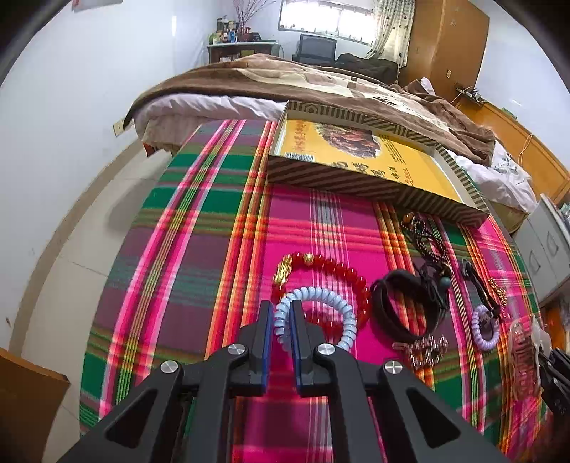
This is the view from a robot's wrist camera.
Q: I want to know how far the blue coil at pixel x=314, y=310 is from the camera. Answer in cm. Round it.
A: 15 centimetres.
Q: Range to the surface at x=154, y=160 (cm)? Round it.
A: 113 centimetres.
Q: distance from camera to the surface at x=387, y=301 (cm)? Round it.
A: 14 centimetres.
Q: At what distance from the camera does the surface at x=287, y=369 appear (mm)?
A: 126 millimetres.
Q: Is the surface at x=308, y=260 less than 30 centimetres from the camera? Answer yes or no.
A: Yes.
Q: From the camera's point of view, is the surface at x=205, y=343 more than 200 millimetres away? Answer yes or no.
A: No.
